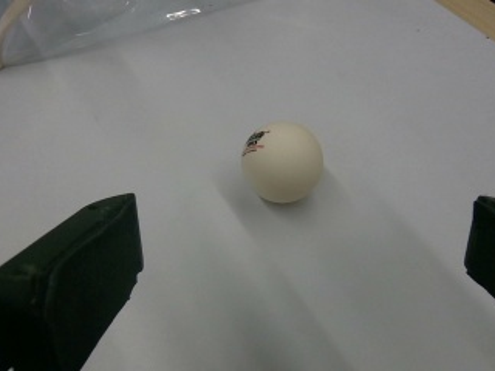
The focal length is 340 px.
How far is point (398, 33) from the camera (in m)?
0.265
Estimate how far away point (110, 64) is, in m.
0.219
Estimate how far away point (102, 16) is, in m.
0.244
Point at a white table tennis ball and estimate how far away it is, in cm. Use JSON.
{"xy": [280, 155], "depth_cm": 14.8}
